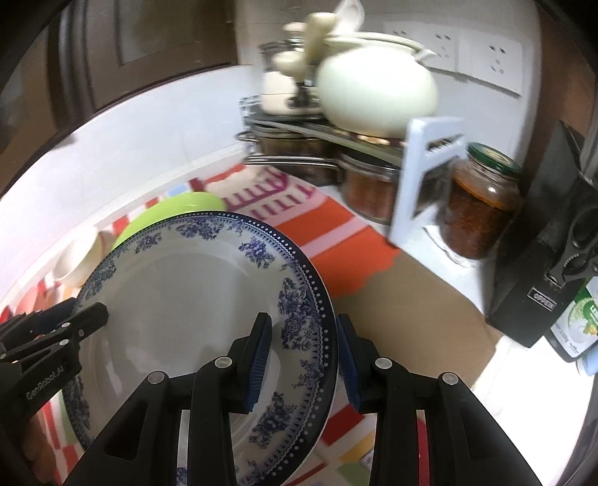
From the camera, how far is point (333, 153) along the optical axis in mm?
323

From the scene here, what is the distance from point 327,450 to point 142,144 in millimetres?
498

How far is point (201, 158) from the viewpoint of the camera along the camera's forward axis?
40.0cm

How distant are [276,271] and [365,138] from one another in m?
0.18

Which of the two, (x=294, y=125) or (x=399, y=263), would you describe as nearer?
(x=399, y=263)

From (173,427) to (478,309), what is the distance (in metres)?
0.27

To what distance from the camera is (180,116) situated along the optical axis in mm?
323

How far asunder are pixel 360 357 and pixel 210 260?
107 mm

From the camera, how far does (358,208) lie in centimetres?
30.3

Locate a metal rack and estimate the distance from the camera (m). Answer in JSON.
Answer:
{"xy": [299, 127], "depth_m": 0.273}

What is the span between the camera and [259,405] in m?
0.09

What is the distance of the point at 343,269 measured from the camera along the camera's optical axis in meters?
0.24

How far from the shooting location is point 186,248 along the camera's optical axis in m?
0.15

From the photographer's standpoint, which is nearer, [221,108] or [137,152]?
[137,152]

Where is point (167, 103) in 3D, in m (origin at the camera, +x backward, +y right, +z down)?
(-0.290, -0.241, -0.275)

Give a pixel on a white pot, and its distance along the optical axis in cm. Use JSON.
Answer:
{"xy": [378, 90], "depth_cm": 16.3}

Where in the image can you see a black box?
(542, 269)

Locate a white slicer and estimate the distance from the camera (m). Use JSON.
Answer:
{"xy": [422, 168], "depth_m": 0.184}

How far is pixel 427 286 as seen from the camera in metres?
0.22

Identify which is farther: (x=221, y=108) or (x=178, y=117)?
(x=221, y=108)

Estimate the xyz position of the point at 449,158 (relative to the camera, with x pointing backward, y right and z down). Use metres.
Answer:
(-0.223, 0.182, -0.122)
